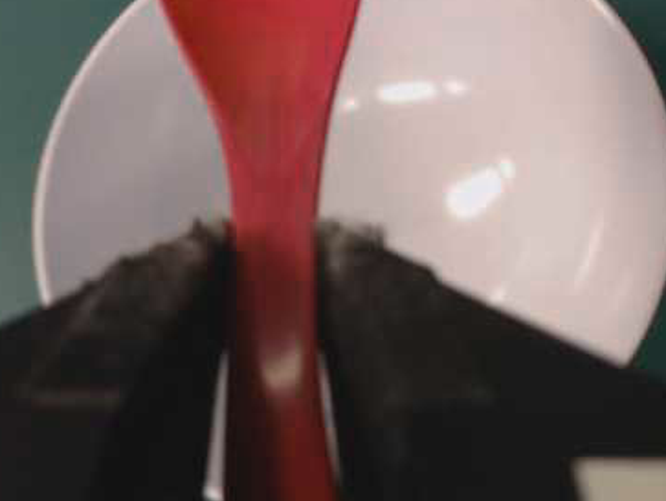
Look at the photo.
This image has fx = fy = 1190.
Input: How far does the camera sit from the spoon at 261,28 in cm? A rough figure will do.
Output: It's about 17 cm away.
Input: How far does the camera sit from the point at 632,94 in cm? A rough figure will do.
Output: It's about 28 cm away.
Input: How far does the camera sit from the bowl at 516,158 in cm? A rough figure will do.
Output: It's about 33 cm away.
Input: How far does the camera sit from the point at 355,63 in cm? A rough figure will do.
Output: It's about 34 cm away.
